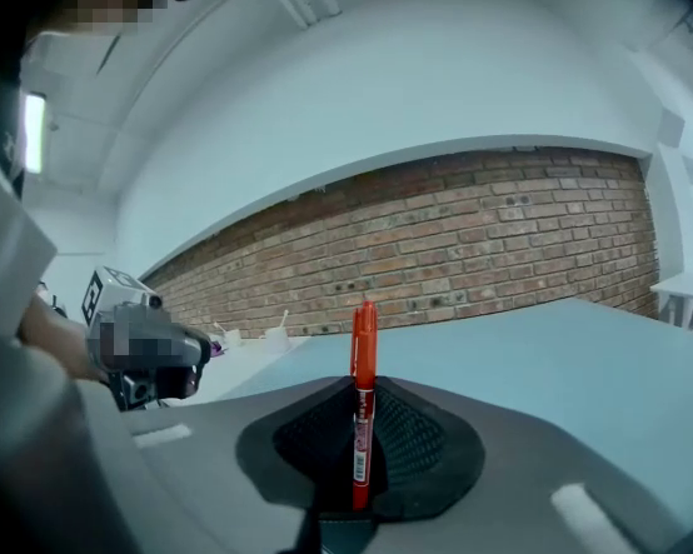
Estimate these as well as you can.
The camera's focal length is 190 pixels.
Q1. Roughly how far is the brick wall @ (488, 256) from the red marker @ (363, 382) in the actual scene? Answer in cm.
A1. About 73.2cm apart.

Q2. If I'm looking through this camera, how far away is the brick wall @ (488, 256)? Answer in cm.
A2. Depth: 59.6cm.

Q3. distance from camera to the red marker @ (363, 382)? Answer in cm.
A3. Close to 10.1cm.

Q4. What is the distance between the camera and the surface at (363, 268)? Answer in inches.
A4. 30.5in from the camera.

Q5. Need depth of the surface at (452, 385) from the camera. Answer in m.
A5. Maybe 0.288m.

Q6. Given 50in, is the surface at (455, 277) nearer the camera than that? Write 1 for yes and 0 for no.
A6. 1

